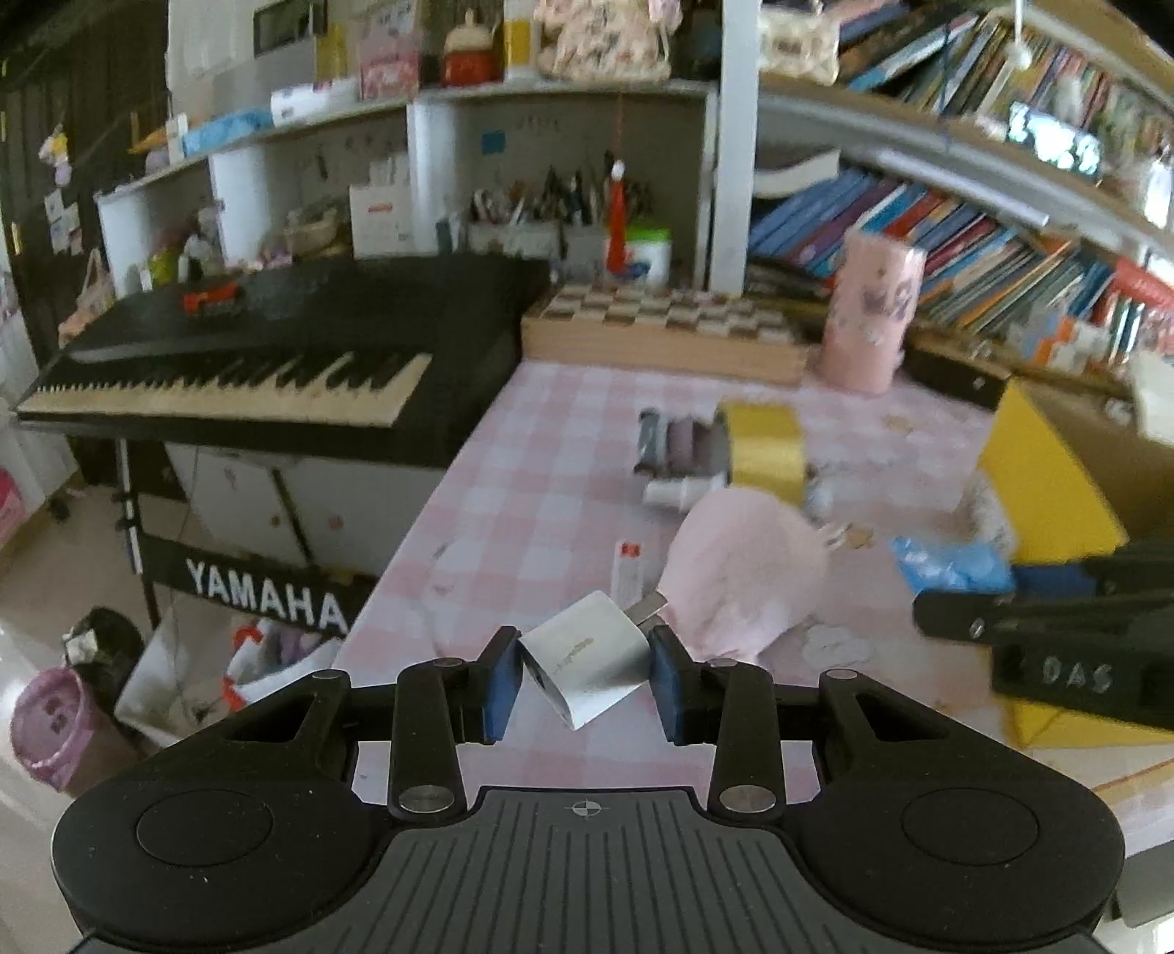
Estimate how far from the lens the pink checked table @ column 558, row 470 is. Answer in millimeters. Estimated at 400 millimeters.
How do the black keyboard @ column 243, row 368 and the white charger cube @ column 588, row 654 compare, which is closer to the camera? Closer: the white charger cube
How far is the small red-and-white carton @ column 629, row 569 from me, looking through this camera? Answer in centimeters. The depth is 32.2 centimeters.
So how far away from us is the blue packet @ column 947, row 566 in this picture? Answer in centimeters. Its depth is about 17.5 centimeters.
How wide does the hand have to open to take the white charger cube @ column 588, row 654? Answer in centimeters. It's about 2.9 centimeters across.
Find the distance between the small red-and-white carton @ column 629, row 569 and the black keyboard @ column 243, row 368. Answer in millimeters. 509 millimeters or so.
